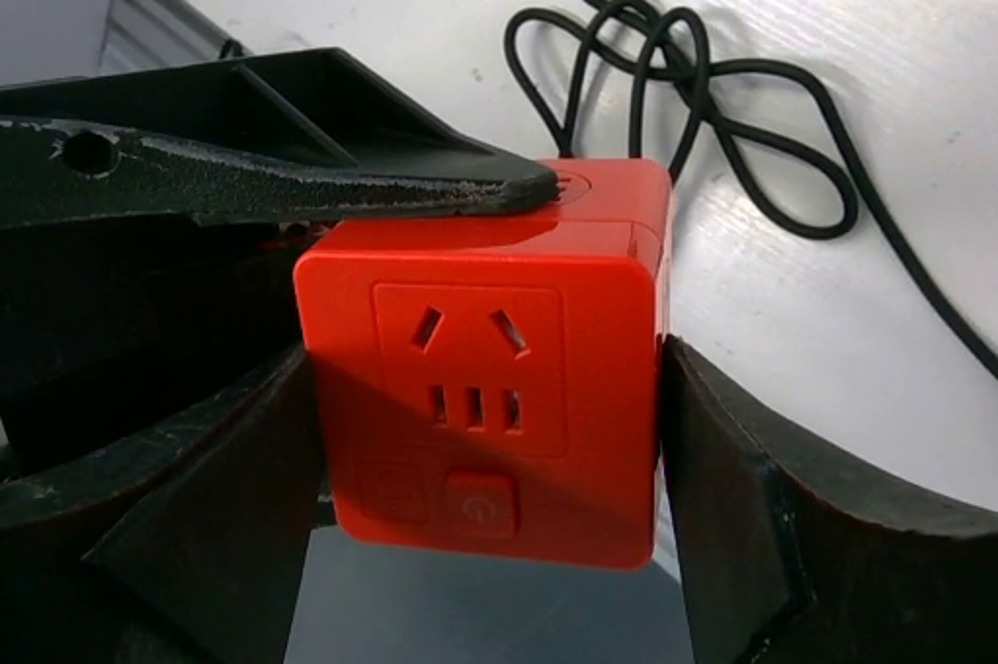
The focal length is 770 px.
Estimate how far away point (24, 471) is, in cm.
17.0
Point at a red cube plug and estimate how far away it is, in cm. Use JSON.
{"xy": [487, 350], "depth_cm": 12.4}
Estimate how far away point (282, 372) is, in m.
0.123
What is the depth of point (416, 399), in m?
0.131
